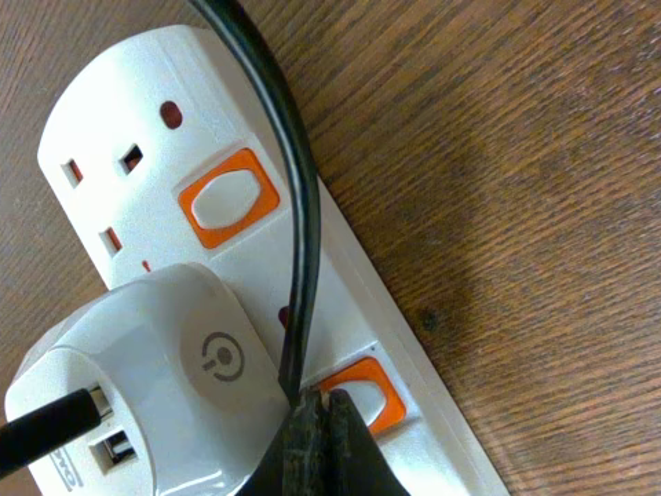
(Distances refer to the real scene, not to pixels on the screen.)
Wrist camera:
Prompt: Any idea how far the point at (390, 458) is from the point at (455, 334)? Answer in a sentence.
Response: The distance from the point at (390, 458) to the point at (455, 334) is 1.3in.

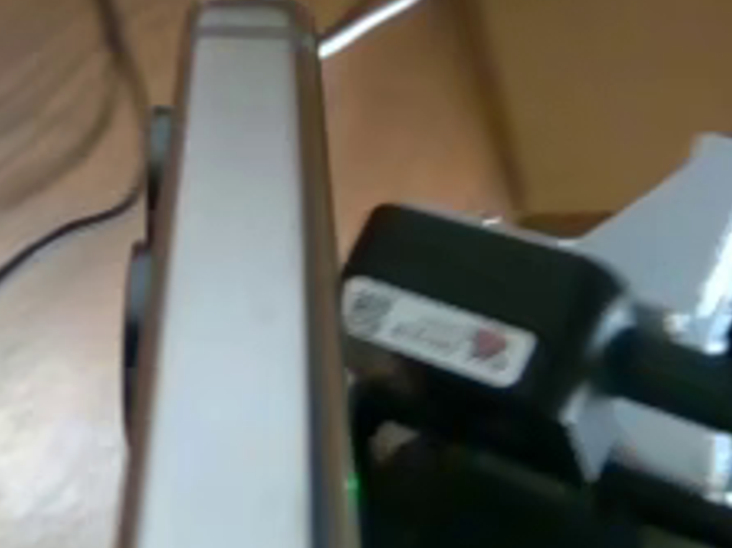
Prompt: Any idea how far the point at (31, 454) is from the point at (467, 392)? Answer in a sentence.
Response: The distance from the point at (31, 454) to the point at (467, 392) is 10.6in.

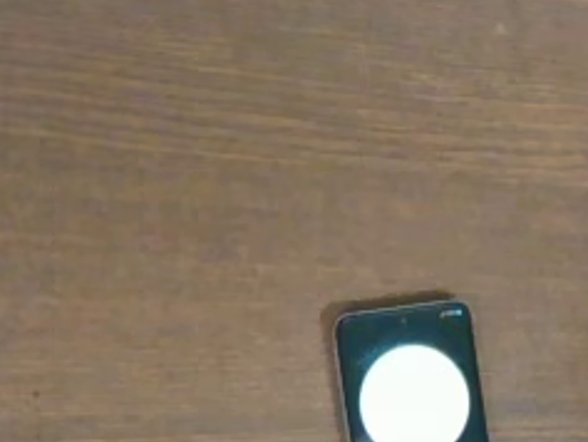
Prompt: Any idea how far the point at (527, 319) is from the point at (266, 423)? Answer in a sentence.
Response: The distance from the point at (527, 319) to the point at (266, 423) is 5.8in.

